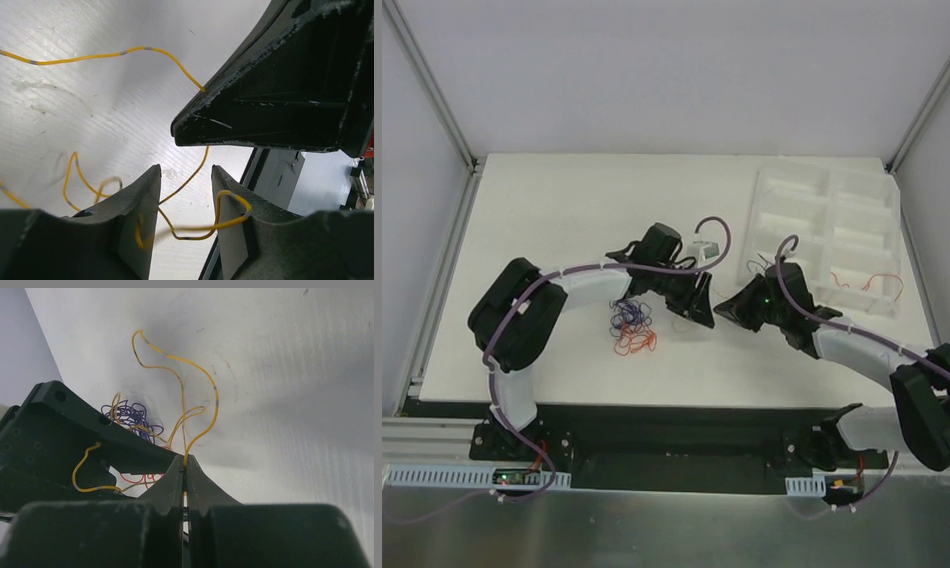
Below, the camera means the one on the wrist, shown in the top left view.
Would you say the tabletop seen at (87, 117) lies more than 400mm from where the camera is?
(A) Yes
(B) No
B
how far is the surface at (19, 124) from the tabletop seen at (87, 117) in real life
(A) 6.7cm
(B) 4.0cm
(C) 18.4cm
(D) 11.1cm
B
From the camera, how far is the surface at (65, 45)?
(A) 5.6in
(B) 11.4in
A
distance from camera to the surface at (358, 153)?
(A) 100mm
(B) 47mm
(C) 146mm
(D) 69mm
A
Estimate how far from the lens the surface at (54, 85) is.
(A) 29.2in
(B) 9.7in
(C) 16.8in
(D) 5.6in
D
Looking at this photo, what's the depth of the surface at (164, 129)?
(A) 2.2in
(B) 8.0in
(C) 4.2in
B
